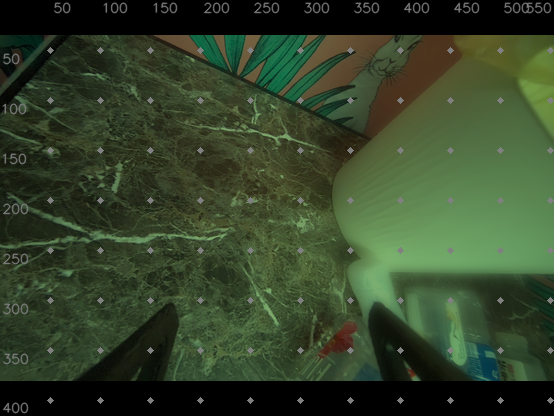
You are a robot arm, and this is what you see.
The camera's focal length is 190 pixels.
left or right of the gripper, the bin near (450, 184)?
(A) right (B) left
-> A
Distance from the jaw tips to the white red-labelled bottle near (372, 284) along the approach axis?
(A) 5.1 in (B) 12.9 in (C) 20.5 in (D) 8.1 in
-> A
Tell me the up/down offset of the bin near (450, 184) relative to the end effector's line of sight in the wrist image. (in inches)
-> Up by 0.7 in
